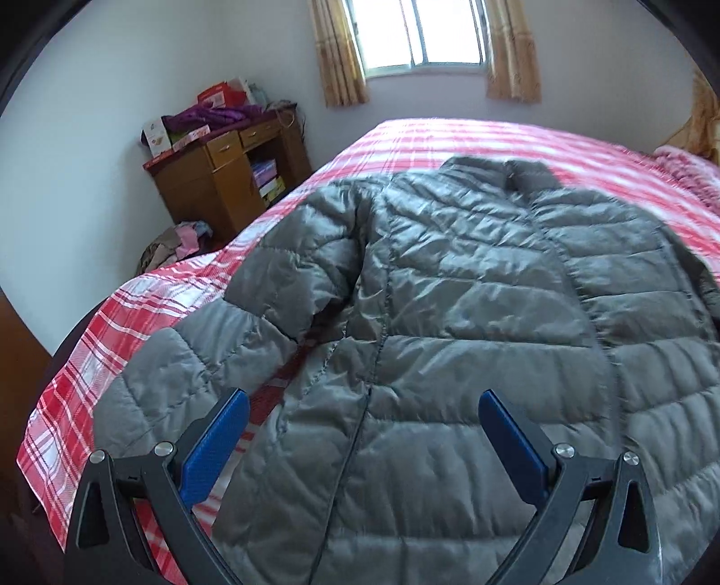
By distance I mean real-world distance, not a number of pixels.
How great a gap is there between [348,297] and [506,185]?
309mm

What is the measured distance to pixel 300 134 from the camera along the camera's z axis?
1.888 metres

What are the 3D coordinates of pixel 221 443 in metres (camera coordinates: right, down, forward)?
(-0.051, 0.049, 0.083)

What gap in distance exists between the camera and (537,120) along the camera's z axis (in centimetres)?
135.4

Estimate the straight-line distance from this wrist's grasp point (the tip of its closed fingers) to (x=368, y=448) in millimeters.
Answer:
39

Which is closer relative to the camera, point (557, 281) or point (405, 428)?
point (405, 428)

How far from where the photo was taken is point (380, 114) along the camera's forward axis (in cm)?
172.0

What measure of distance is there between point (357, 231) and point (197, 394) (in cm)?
20.1

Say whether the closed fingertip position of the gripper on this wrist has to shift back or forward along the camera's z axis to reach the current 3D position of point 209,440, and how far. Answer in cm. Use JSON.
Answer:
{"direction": "back", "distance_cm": 5.5}

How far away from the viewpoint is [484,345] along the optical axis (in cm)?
16.4

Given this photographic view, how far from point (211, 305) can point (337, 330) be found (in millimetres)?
154

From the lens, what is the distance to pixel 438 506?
109 mm

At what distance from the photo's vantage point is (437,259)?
22.0cm

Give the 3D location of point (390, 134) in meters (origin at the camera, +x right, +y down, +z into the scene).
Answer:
(0.102, -0.618, 0.832)

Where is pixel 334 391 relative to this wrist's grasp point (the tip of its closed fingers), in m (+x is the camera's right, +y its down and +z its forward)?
(-0.016, 0.013, 0.027)

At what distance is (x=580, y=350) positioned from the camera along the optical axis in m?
0.149

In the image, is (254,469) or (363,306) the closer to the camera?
(254,469)

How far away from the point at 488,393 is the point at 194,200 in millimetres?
1750

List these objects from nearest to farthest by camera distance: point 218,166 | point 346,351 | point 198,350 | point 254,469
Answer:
point 254,469 < point 346,351 < point 198,350 < point 218,166

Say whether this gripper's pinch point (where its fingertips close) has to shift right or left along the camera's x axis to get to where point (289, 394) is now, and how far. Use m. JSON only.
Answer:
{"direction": "left", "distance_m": 0.046}

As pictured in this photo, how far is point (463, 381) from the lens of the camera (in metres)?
0.151

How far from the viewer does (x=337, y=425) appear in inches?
5.63

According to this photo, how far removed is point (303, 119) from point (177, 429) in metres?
2.396

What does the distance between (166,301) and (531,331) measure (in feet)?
1.252

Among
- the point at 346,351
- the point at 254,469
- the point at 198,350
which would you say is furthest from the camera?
the point at 198,350

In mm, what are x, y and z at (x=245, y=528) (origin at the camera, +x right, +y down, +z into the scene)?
(-64, 121, 107)

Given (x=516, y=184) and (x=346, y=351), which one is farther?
(x=516, y=184)
